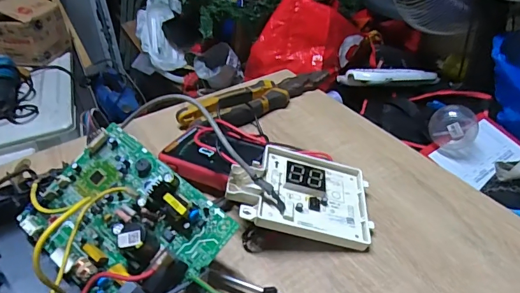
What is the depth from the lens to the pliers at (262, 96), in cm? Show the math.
Edge pixels: (178, 123), (330, 75)
Actual span across the line of sight ≈ 22.3 cm
Span in the image = √((330 − 178)² + (123 − 75)²) = 159 px
Focal length ≈ 420 px
Distance = focal length × actual span ÷ span in the image = 420 × 22.3 ÷ 159 = 58.9 cm
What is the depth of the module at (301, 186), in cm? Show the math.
Edge pixels: (225, 189), (374, 223)
Actual span across the line of sight ≈ 14.7 cm
Span in the image = √((374 − 225)² + (223 − 189)²) = 153 px
Distance = focal length × actual span ÷ span in the image = 420 × 14.7 ÷ 153 = 40.4 cm
